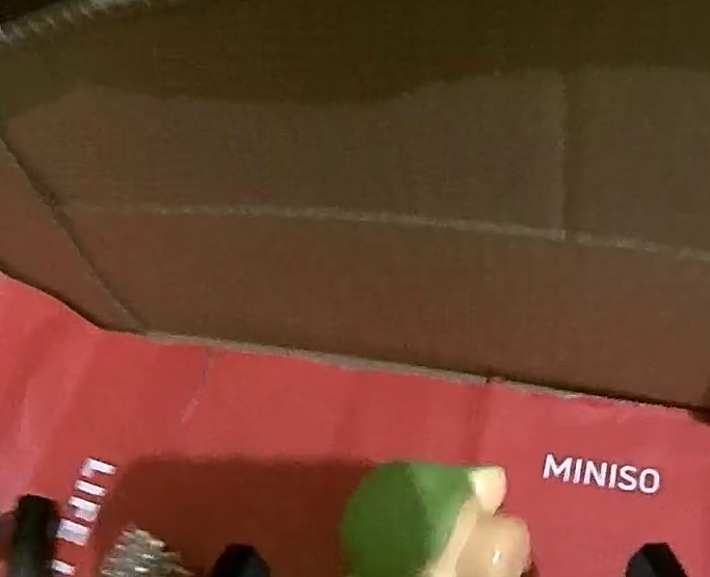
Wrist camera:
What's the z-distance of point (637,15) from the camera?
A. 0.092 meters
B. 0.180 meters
A
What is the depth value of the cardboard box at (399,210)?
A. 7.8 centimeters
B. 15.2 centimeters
B
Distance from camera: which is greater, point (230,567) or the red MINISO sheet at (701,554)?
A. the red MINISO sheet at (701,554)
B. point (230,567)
A
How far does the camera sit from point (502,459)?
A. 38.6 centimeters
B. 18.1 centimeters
B
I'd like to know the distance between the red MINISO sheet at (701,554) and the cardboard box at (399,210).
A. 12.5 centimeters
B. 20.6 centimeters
A
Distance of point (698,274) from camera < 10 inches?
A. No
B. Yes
B
